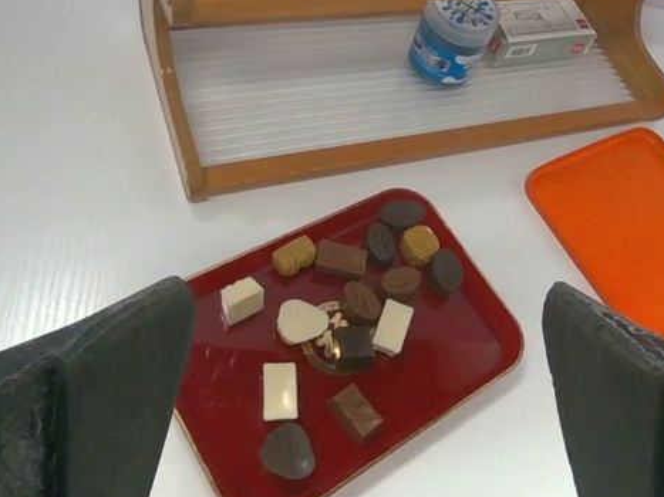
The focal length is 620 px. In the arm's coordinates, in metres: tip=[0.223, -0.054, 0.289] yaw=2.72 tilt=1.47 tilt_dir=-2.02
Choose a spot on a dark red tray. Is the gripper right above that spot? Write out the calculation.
Dark red tray: pixel (461, 350)
Spot straight below the gripper: (256, 481)
Offset right in the image ≈ 0.138 m
Offset up in the image ≈ 0.099 m
Image right, in the arm's axes = (cos(yaw), sin(yaw)) = (cos(2.72), sin(2.72)) = (-0.912, 0.409)
Image up, in the arm's axes = (-sin(yaw), cos(yaw)) = (-0.409, -0.912)
Move = offset right · image right + offset up · image up = 0.138 · (-0.912, 0.409) + 0.099 · (-0.409, -0.912) = (-0.166, -0.034) m
New position = tip + move = (0.223, -0.054) + (-0.166, -0.034) = (0.057, -0.088) m
Distance to move = √((-0.166)² + (-0.034)²) = 0.169 m
Lined up (within 0.02 m)? 0.169 ≥ 0.02, so no
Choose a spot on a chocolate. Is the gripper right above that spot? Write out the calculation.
Chocolate: pixel (353, 409)
Spot straight below the gripper: (256, 481)
Offset right in the image ≈ 0.056 m
Offset up in the image ≈ 0.045 m
Image right, in the arm's axes = (cos(yaw), sin(yaw)) = (cos(2.72), sin(2.72)) = (-0.912, 0.409)
Image up, in the arm's axes = (-sin(yaw), cos(yaw)) = (-0.409, -0.912)
Move = offset right · image right + offset up · image up = 0.056 · (-0.912, 0.409) + 0.045 · (-0.409, -0.912) = (-0.069, -0.018) m
New position = tip + move = (0.223, -0.054) + (-0.069, -0.018) = (0.154, -0.072) m
Distance to move = √((-0.069)² + (-0.018)²) = 0.071 m
Lined up (within 0.02 m)? 0.071 ≥ 0.02, so no
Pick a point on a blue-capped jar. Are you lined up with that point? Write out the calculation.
Blue-capped jar: pixel (457, 23)
Spot straight below the gripper: (256, 481)
Offset right in the image ≈ 0.114 m
Offset up in the image ≈ 0.352 m
Image right, in the arm's axes = (cos(yaw), sin(yaw)) = (cos(2.72), sin(2.72)) = (-0.912, 0.409)
Image up, in the arm's axes = (-sin(yaw), cos(yaw)) = (-0.409, -0.912)
Move = offset right · image right + offset up · image up = 0.114 · (-0.912, 0.409) + 0.352 · (-0.409, -0.912) = (-0.248, -0.274) m
New position = tip + move = (0.223, -0.054) + (-0.248, -0.274) = (-0.025, -0.328) m
Distance to move = √((-0.248)² + (-0.274)²) = 0.370 m
Lined up (within 0.02 m)? 0.370 ≥ 0.02, so no
